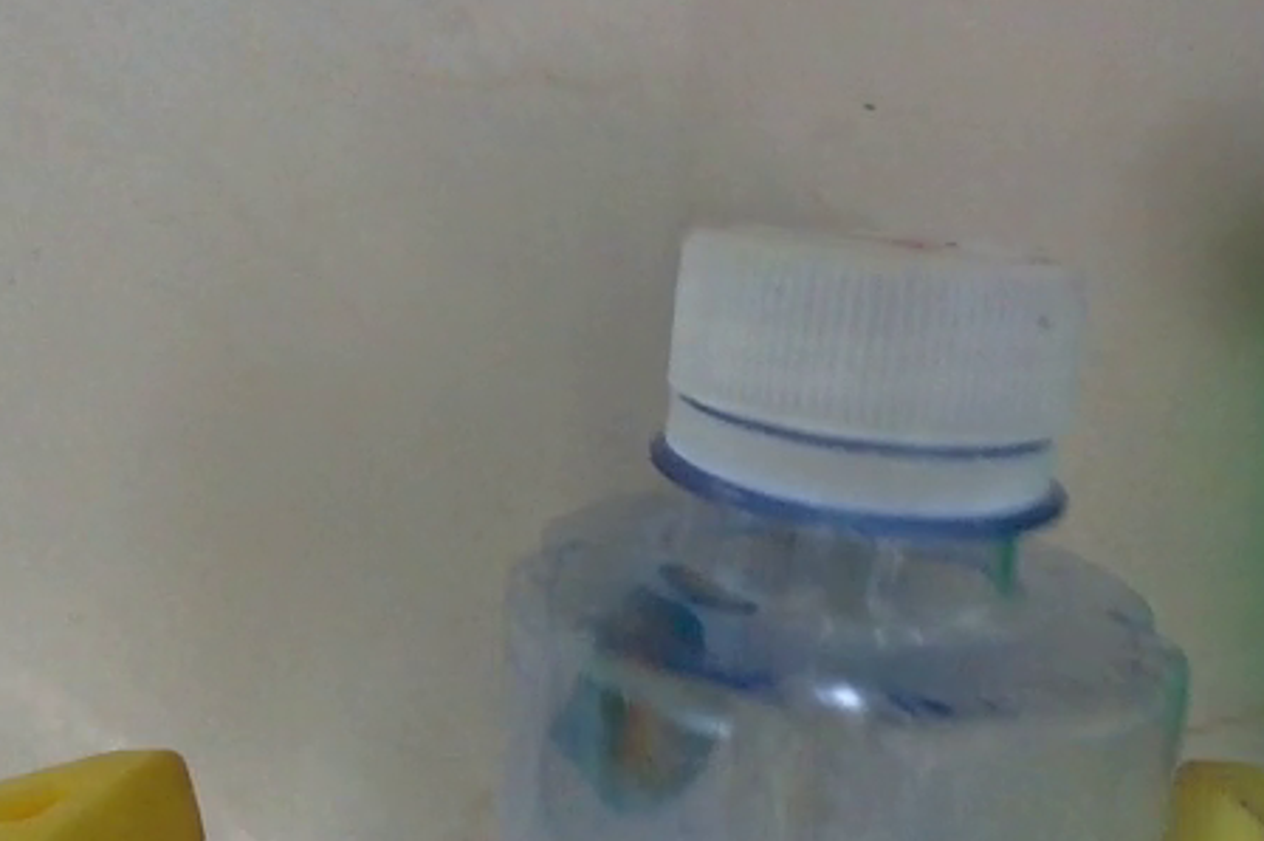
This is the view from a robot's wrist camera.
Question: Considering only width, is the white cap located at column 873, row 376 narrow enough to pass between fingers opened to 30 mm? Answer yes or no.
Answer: Yes.

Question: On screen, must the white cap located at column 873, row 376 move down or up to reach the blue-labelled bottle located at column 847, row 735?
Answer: down

